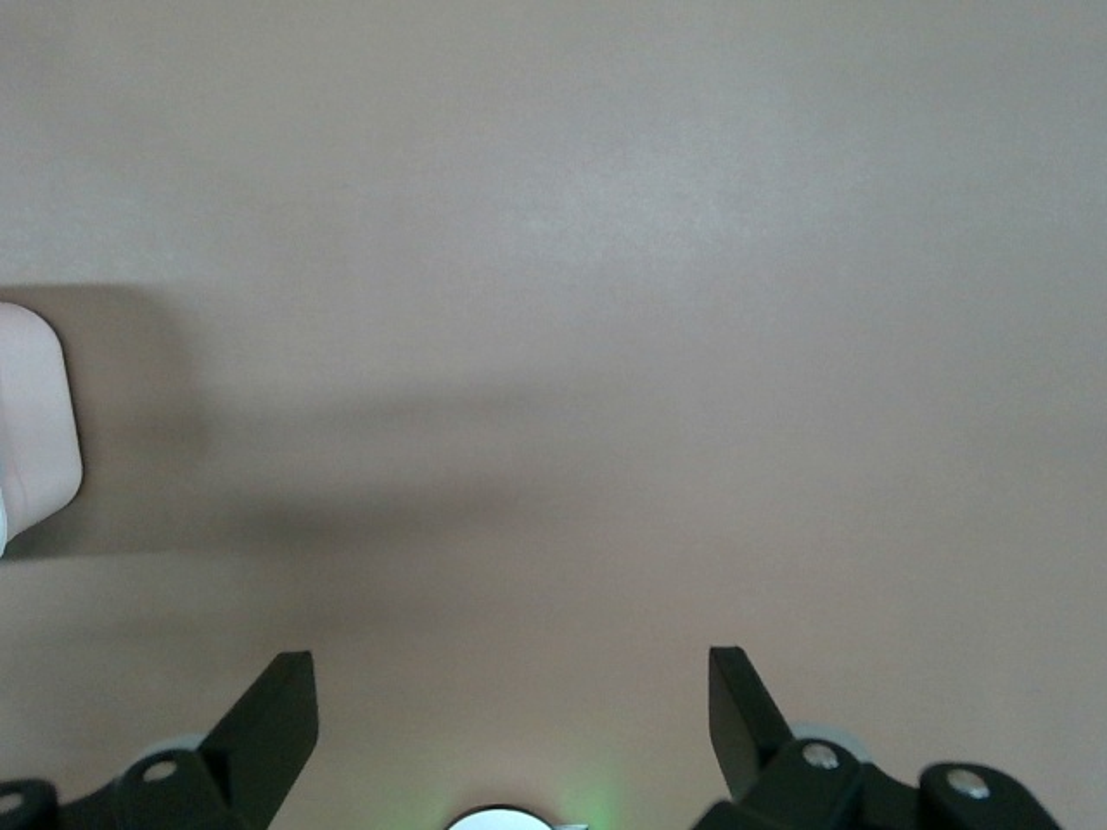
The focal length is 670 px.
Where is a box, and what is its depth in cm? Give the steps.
Pixel: (35, 434)
Opposite edges: (41, 317), (41, 521)
Size in the image = 521 - 317 = 204 px
Real size ≈ 17.7 cm
Distance = focal length × real size / size in the image = 670 × 17.7 / 204 = 58.1 cm
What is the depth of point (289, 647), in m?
0.669
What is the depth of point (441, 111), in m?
0.574
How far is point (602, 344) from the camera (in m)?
0.615
